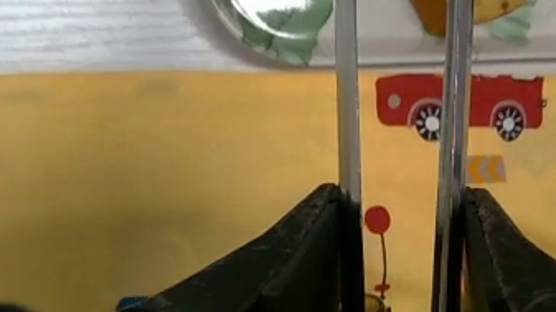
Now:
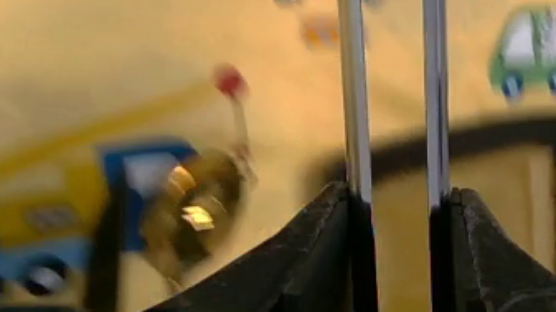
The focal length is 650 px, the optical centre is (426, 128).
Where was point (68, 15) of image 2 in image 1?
[244, 156]
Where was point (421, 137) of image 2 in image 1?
hidden
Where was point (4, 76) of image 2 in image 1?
[183, 213]
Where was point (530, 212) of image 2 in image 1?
out of view
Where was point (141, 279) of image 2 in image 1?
out of view
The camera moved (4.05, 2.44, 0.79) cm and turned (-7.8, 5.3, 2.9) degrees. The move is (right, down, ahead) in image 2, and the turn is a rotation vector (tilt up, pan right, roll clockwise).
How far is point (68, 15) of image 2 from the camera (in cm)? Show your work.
In image 1: (244, 156)
Lens distortion: small
Without the rotation = (244, 156) rotated by (7.8, -5.3, -2.9) degrees = (176, 78)
Disparity in x = 176 - 68 = 108 px
Pixels from centre = 176 - 426 = -250 px
Depth = (focal length * move right - pixels from centre * move ahead) / disparity = (650 * 4.05 - (-250) * 0.79) / 108 = (2632.5 - (-197.5)) / 108 = 2830 / 108 = 26.2 cm
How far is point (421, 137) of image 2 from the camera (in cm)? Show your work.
In image 1: hidden, so can't triangulate
Estimated depth ~ 34.7 cm
